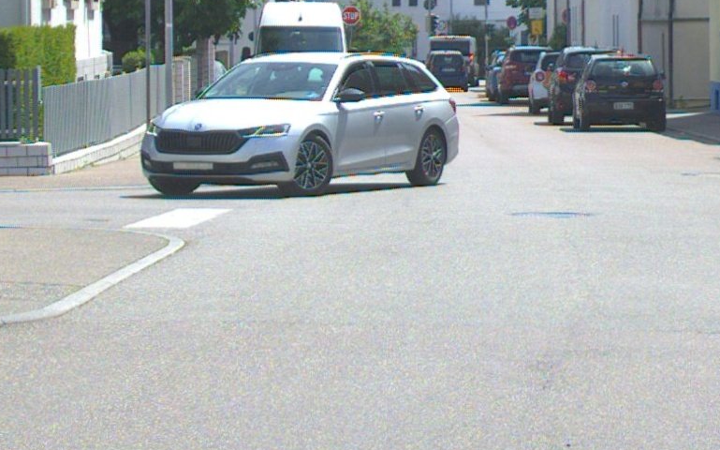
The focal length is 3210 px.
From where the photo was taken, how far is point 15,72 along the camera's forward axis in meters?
37.4

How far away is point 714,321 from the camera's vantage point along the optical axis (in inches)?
717

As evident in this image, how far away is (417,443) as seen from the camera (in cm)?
1236

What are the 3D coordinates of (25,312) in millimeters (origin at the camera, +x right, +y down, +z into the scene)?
(-1810, 470, 17469)

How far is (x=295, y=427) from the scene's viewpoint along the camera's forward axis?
12.9 m

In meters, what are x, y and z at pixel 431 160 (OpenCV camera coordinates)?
(0.75, -0.68, 33.96)

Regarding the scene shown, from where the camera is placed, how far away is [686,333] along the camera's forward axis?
17.4 m

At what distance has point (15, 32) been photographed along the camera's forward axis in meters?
37.6

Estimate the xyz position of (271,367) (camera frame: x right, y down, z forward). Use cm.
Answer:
(-42, 67, 1528)

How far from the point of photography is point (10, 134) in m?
37.4

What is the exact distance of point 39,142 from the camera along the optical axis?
3724 cm

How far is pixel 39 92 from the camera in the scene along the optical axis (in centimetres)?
3763
